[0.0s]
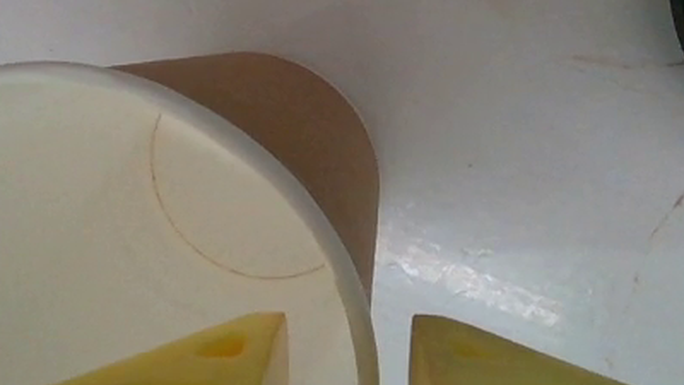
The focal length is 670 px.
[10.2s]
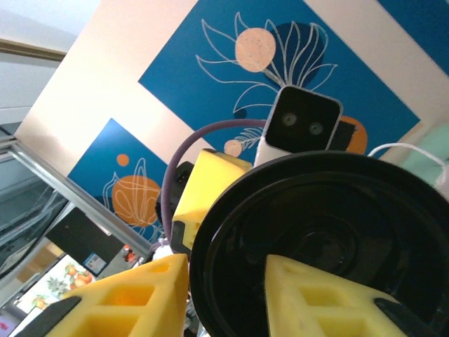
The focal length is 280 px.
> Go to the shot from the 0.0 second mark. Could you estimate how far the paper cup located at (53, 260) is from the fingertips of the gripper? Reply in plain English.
That's about 8.3 cm.
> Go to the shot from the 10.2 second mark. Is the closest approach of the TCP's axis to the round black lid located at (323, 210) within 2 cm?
no
